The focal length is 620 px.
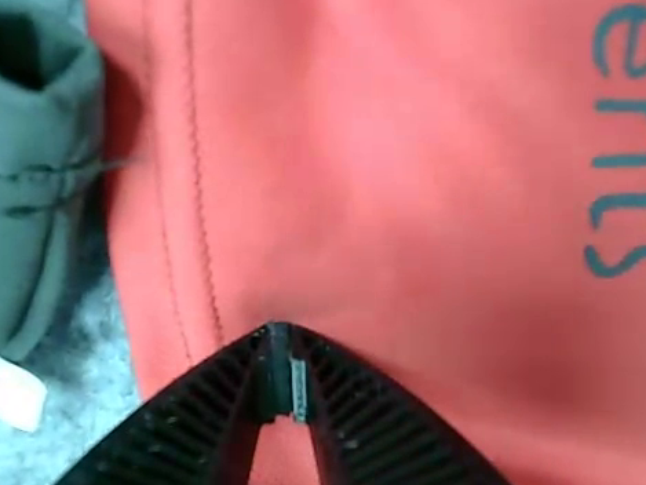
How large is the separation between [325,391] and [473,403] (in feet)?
0.114

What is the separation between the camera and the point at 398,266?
0.117m

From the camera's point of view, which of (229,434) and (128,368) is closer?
(229,434)

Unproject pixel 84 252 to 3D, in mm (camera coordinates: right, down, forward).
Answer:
(-46, 2, 119)

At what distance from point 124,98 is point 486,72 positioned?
61 millimetres

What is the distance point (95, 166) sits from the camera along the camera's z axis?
93 mm

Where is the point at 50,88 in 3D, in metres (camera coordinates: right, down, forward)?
(-0.035, -0.019, 0.079)

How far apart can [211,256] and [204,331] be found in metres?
0.015

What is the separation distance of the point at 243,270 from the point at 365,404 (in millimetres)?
33

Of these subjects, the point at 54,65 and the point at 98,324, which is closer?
the point at 54,65

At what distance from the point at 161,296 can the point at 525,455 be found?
0.077m

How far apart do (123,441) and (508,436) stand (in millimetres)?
74

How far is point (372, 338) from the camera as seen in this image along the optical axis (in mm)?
121

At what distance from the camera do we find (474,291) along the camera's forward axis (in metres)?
0.117

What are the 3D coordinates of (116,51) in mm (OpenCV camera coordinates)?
(-34, -31, 102)

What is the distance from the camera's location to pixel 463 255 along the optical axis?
116 millimetres

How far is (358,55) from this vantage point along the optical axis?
0.106m

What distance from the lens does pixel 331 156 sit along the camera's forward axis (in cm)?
11.1

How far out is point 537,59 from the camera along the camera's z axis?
10.5cm

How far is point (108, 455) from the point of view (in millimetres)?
89
